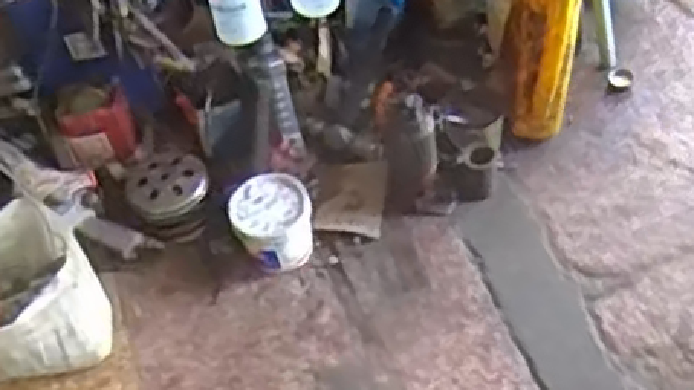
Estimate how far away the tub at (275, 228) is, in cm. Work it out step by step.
Endpoints: (272, 171), (272, 270)
Real size ≈ 15.1 cm
Apparent size = 270 - 171 = 99 px
Focal length ≈ 1020 px
Distance from the camera = focal length × real size / apparent size = 1020 × 15.1 / 99 = 155.6 cm
